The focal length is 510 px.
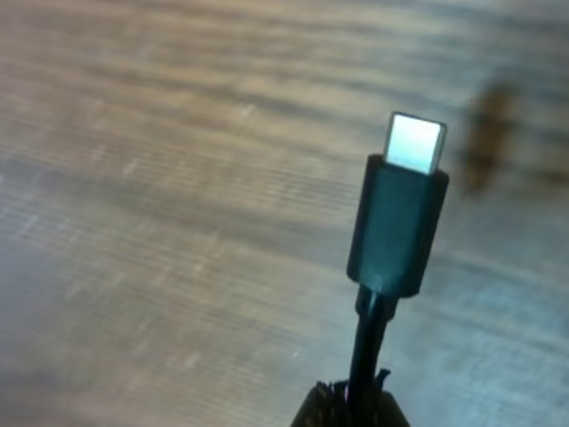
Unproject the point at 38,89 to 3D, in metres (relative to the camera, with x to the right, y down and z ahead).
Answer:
(-0.079, -0.040, 0.181)

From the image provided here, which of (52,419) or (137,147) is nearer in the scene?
(137,147)

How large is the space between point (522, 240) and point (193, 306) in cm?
10.9

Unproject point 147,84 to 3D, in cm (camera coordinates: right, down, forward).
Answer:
(-4.0, -3.8, 16.1)

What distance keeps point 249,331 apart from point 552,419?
96 mm

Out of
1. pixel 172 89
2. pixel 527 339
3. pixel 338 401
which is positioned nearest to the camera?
pixel 338 401

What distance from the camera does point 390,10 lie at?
122 millimetres

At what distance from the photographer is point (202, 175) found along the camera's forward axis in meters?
0.161

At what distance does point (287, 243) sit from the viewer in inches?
6.07

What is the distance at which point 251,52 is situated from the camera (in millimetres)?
143

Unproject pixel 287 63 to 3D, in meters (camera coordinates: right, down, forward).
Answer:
(0.001, -0.040, 0.139)

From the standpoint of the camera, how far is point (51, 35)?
0.172 m

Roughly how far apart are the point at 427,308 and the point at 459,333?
11 mm

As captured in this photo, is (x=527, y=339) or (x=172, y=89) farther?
(x=172, y=89)

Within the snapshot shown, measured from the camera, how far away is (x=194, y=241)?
0.170 m

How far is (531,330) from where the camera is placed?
127 mm

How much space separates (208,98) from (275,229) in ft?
0.138

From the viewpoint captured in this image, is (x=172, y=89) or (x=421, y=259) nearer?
(x=421, y=259)

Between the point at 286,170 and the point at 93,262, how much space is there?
8.7 centimetres

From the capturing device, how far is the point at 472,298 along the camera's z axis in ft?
0.435

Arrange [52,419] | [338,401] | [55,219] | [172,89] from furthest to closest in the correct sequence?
[52,419]
[55,219]
[172,89]
[338,401]

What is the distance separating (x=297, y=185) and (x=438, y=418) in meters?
0.082

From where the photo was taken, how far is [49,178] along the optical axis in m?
0.191
